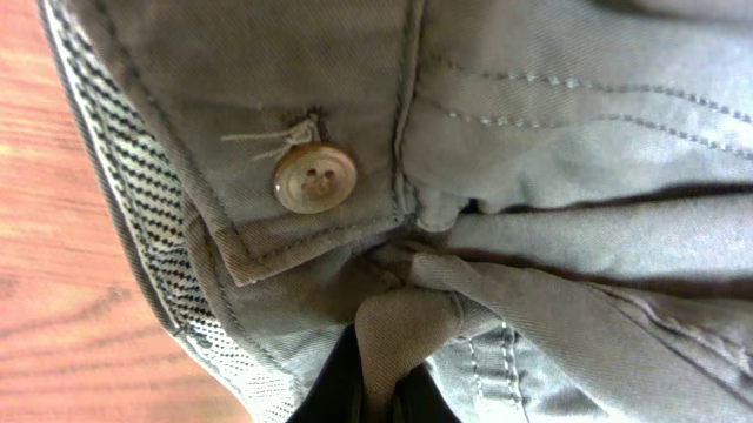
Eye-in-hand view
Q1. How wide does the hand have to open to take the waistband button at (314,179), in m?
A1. 0.021 m

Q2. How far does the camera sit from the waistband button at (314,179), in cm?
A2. 9.9 cm

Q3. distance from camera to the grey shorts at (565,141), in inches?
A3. 3.8 in

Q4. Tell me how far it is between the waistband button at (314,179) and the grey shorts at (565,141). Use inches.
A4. 2.5 in

